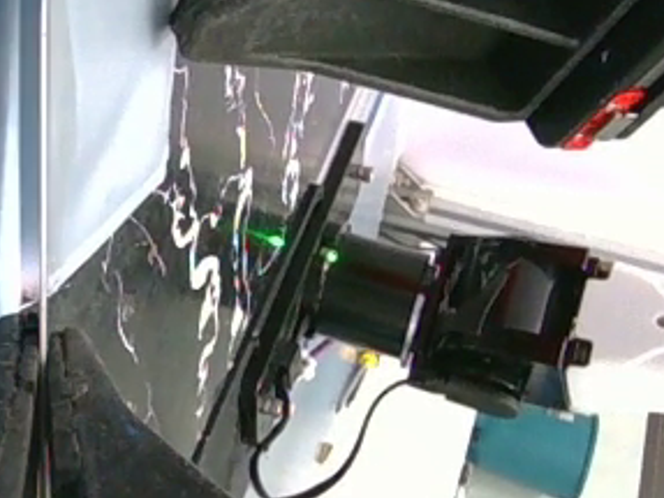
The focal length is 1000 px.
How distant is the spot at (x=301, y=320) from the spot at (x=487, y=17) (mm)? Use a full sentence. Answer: Measured in 3D, the distance from the spot at (x=487, y=17) to the spot at (x=301, y=320) is 373 mm.
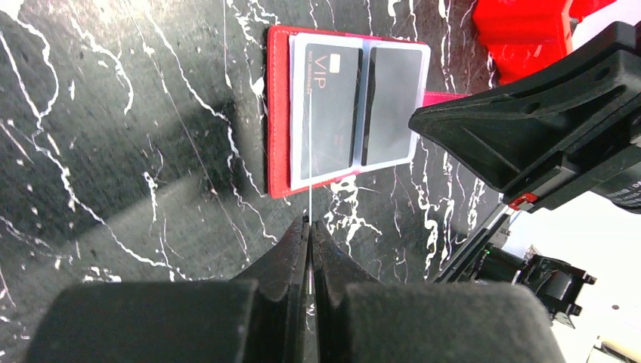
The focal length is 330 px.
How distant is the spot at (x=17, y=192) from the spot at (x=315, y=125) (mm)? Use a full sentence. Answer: Measured in 3D, the distance from the spot at (x=315, y=125) to the spot at (x=17, y=192) is 152 mm.
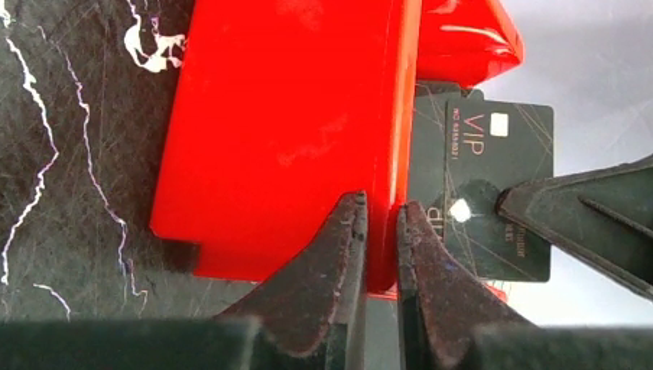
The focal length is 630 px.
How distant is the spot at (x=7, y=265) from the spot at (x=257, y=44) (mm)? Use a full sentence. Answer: Measured in 3D, the distance from the spot at (x=257, y=44) to the spot at (x=7, y=265) is 83 mm.
